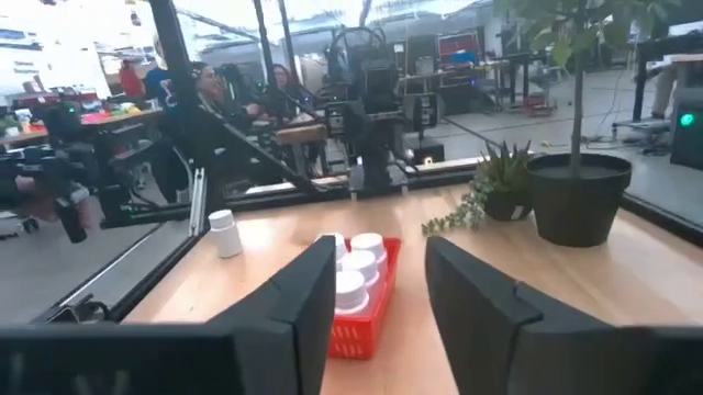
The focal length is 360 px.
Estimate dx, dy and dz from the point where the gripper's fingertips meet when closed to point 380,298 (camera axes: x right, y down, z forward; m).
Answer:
(0.018, 0.077, 0.227)

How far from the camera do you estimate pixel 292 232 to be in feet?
2.099

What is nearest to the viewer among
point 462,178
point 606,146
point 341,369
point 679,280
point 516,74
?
point 341,369

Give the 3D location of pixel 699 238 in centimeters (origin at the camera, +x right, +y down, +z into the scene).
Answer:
(41.7, 4.9, 42.3)

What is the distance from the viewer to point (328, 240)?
0.099m

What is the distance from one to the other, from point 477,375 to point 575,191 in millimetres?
424

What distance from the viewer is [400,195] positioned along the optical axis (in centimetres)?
73.5

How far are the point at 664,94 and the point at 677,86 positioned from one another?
0.206m

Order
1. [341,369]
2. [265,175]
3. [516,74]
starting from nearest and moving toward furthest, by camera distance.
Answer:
[341,369] → [265,175] → [516,74]

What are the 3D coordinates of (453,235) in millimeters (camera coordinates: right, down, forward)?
(155, 57, 540)

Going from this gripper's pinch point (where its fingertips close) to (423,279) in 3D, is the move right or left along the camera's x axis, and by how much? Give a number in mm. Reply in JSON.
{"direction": "right", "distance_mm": 79}

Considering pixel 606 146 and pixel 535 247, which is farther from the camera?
pixel 606 146

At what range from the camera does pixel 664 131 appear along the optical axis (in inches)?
131.75

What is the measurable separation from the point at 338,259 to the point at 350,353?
0.091 meters

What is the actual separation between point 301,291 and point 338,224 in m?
0.572

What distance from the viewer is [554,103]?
4231 mm

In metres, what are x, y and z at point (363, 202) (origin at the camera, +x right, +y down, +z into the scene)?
(0.025, 0.010, 0.734)

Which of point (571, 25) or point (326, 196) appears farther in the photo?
point (326, 196)

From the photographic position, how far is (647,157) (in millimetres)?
3162

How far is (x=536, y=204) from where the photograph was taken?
0.482 meters

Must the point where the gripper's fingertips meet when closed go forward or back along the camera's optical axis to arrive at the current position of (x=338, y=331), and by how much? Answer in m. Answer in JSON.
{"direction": "forward", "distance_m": 0.205}

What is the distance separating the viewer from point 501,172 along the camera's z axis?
1.735ft

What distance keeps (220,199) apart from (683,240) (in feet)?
2.564

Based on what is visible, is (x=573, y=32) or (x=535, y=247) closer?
(x=573, y=32)

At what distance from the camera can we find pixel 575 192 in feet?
1.389

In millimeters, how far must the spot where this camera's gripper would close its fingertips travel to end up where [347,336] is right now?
230

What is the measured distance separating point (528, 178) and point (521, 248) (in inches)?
3.85
